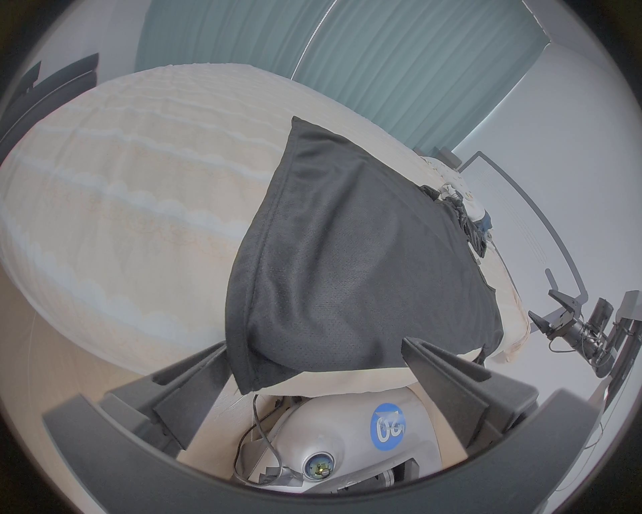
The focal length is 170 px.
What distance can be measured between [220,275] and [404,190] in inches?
15.20

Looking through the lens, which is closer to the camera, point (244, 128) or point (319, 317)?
point (319, 317)

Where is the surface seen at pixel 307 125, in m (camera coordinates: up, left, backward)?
(0.255, 0.024, -0.289)

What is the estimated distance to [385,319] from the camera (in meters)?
0.134

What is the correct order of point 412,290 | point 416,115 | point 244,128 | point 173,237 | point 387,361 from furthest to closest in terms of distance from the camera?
point 416,115, point 244,128, point 412,290, point 387,361, point 173,237

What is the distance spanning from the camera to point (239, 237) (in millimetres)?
117

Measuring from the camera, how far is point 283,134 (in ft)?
0.783

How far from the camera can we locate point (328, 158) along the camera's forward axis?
245 mm

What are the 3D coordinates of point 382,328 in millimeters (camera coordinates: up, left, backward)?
(-57, -50, -129)

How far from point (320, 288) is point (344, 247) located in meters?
0.049

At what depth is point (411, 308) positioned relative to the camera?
0.157 metres

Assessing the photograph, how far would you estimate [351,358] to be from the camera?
0.106 m

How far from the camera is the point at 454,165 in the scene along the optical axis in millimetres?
1282

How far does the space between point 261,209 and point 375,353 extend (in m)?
0.145

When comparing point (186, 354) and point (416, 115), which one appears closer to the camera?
point (186, 354)

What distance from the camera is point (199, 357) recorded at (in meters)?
0.061

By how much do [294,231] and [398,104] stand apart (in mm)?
1777

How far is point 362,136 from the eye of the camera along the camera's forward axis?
0.495m

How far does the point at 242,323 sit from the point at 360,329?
0.080 metres

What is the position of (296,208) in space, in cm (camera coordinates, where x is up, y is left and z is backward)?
(4.2, 2.2, -15.0)

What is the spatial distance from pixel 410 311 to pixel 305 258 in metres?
0.115

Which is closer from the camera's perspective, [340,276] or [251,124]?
[340,276]

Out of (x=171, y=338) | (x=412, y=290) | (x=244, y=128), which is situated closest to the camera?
(x=171, y=338)
